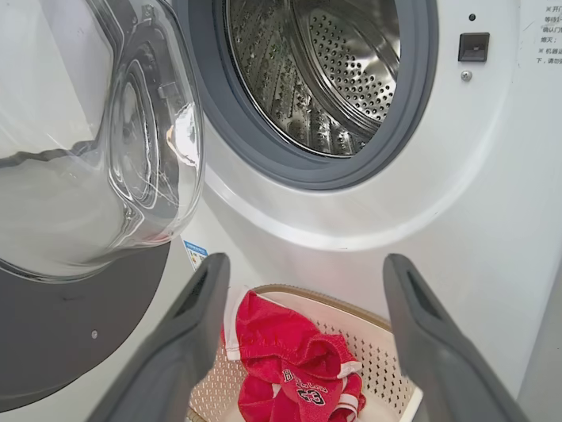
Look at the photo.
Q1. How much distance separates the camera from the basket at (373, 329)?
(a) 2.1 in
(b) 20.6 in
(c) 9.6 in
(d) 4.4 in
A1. b

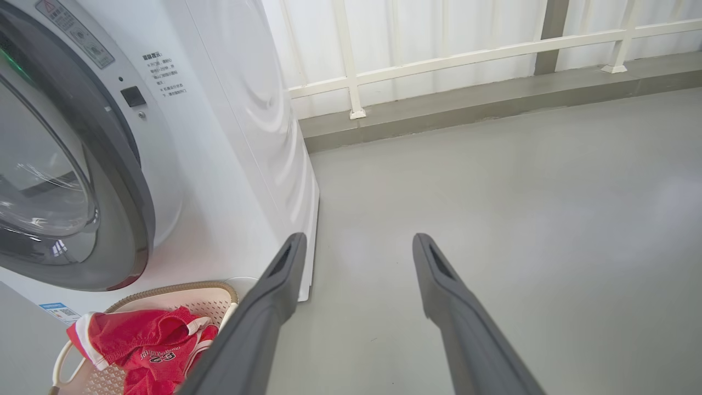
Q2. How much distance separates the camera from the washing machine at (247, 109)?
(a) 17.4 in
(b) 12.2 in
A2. a

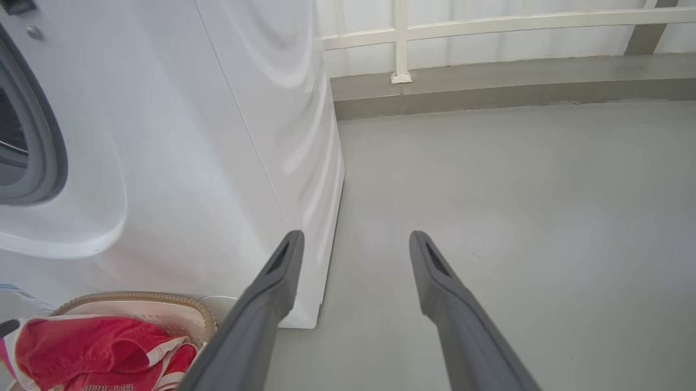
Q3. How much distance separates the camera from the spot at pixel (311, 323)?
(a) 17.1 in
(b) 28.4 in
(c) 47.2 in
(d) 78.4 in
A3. a

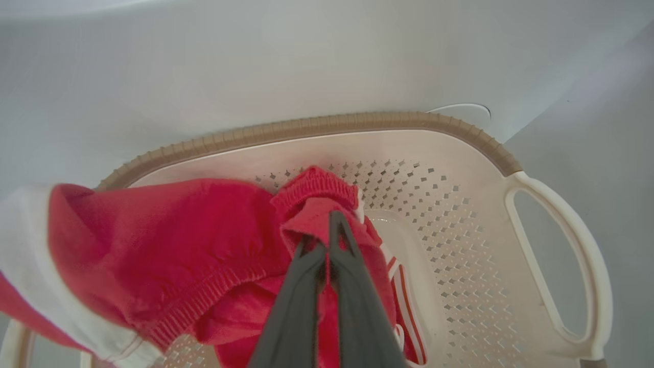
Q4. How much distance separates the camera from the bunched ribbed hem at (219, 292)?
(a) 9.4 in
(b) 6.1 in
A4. b

